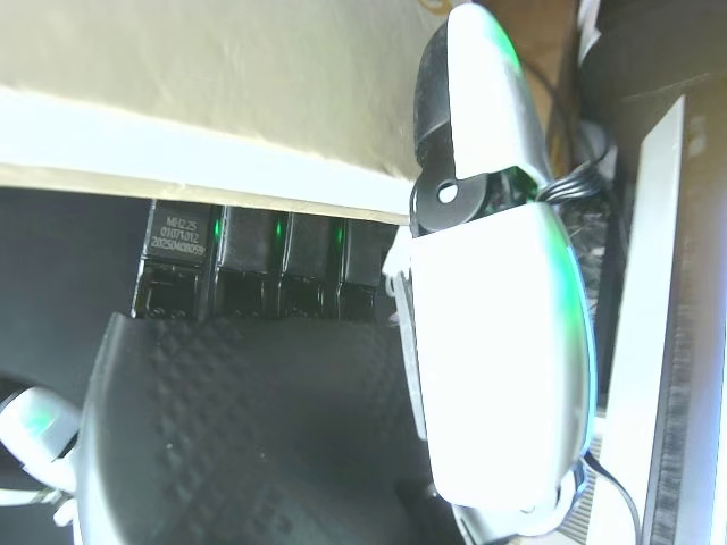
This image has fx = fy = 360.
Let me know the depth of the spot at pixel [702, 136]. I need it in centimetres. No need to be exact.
47 centimetres.

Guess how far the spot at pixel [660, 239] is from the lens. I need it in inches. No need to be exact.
20 inches.

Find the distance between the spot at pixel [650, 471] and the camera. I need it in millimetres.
415 millimetres.

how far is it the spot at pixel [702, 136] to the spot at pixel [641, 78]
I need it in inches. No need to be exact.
5 inches.

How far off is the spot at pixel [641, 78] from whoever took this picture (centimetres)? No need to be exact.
52 centimetres.

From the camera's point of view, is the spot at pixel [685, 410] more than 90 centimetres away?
No.

